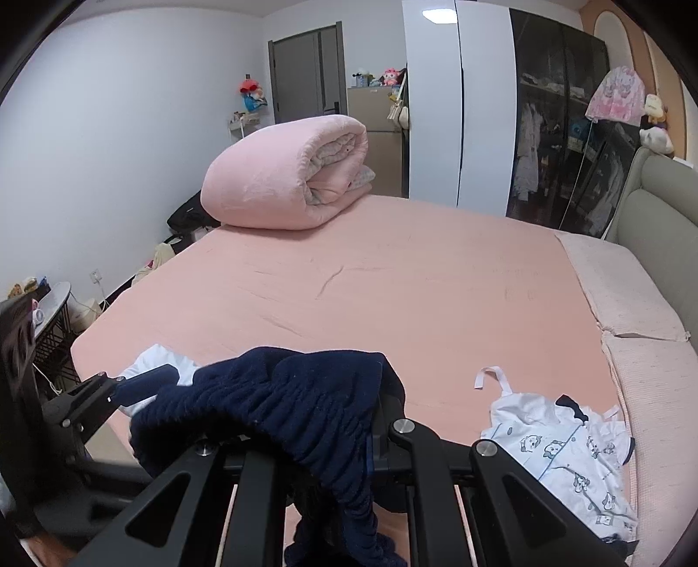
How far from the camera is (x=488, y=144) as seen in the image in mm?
1417

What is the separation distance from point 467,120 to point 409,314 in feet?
5.296

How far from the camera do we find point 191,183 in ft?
6.333

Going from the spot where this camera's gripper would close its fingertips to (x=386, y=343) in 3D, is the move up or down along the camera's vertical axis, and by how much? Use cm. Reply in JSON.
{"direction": "down", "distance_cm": 4.0}

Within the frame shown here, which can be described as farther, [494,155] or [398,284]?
[494,155]

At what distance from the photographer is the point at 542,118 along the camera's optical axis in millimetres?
1126

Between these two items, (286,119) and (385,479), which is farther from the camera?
(286,119)

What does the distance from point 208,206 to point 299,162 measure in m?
0.496

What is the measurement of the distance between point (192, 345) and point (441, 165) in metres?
1.866

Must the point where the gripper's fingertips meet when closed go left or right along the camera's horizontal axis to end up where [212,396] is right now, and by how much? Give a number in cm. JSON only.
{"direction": "left", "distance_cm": 4.2}

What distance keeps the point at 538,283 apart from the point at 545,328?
21.1 cm

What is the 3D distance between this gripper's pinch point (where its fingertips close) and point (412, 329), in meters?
0.462

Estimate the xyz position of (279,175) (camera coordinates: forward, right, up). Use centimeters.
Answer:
(80.3, -22.7, 42.7)

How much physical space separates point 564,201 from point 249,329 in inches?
83.60

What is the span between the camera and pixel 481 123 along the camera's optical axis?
1347 mm

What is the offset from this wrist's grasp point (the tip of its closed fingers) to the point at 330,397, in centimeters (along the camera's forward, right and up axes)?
(-5.1, -0.7, 0.9)

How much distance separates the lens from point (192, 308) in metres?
0.671

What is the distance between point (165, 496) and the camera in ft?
0.150

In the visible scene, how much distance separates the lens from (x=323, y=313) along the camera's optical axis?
24.65 inches

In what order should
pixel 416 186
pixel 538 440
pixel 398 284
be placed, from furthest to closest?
pixel 416 186 → pixel 398 284 → pixel 538 440

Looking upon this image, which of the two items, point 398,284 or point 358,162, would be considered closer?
point 398,284

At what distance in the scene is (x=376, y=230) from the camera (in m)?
0.980

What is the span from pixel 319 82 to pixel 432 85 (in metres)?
1.273

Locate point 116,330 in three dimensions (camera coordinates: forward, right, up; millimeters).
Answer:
(605, -714, -76)

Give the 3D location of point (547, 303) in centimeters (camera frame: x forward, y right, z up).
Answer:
(60.1, 54.6, 0.5)

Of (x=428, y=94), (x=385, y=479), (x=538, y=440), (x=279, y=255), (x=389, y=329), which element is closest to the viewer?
(x=385, y=479)

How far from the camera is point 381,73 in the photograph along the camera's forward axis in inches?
61.45
